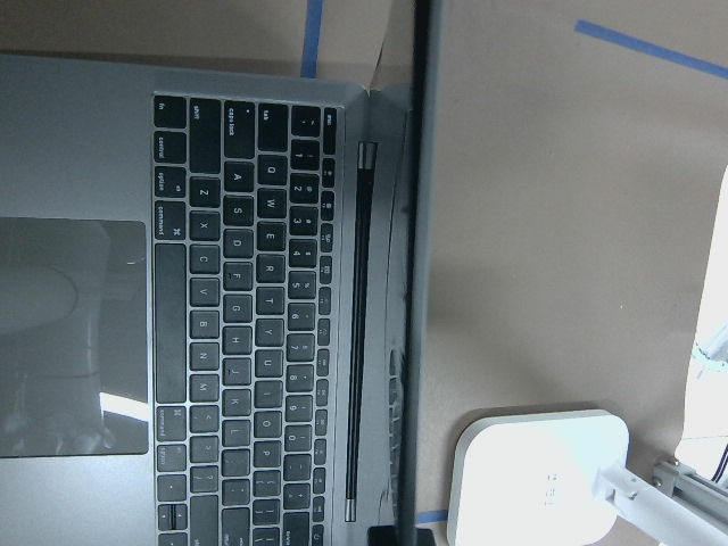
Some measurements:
- distance camera to the point at 283,239: 0.314 m
- distance camera to the point at 526,371: 0.432 m
- distance camera to the point at 578,497: 0.457 m
- distance camera to the point at 626,39: 0.425 m
- distance camera to the point at 80,134: 0.285 m
